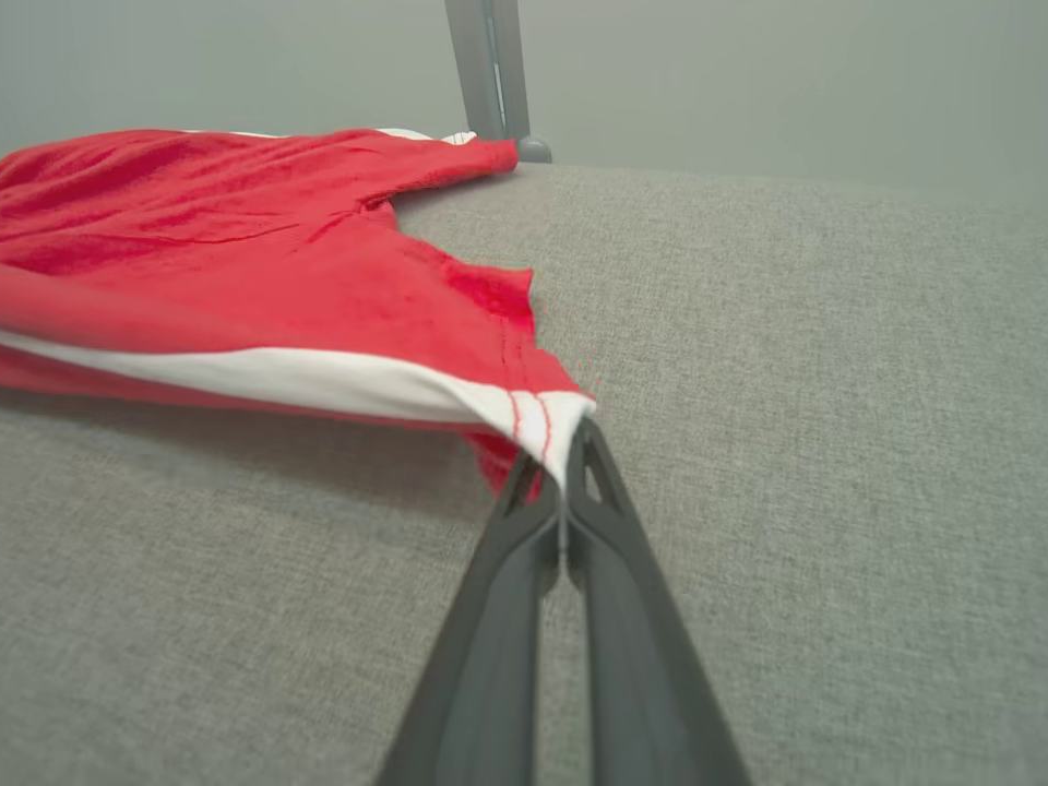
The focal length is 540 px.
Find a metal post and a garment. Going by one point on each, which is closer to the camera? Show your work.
Metal post: pixel (489, 70), depth ≈ 58.1 cm
Garment: pixel (205, 261), depth ≈ 23.0 cm
Comparison: 23.0 < 58.1
Closer: garment
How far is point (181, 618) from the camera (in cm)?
14.5
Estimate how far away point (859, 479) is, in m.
0.163
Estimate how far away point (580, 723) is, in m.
0.125
